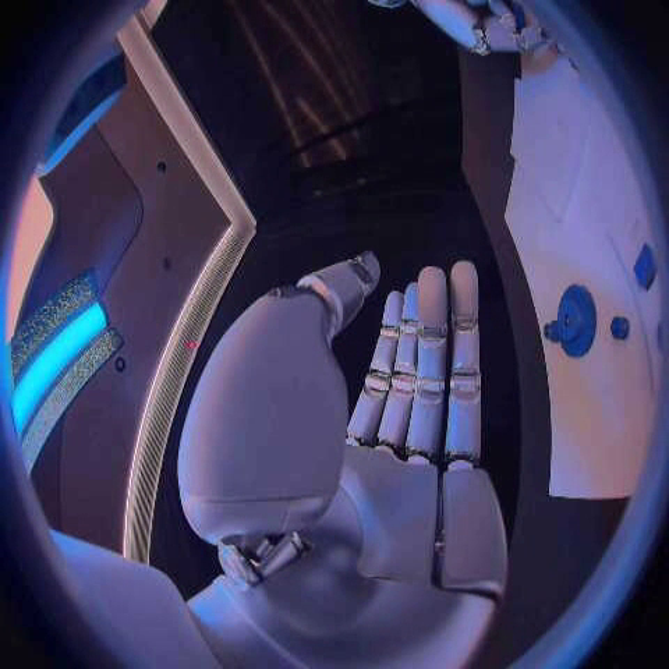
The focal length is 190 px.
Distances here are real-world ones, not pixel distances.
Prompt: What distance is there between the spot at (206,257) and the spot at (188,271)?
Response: Looks like 0.20 meters.

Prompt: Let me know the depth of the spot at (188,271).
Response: Estimated at 1.22 meters.

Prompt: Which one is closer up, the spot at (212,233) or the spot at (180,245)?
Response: Pretty sure it's the spot at (180,245).

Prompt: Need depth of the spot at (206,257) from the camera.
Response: Somewhere near 1.35 meters.

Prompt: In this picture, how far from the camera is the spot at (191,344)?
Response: 1.26 meters or so.

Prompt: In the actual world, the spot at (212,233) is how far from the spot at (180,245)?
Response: It comes to 0.32 meters.

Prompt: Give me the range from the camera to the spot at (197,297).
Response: It's roughly 1.28 meters from the lens.

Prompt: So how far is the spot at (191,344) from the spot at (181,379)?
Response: 0.24 meters

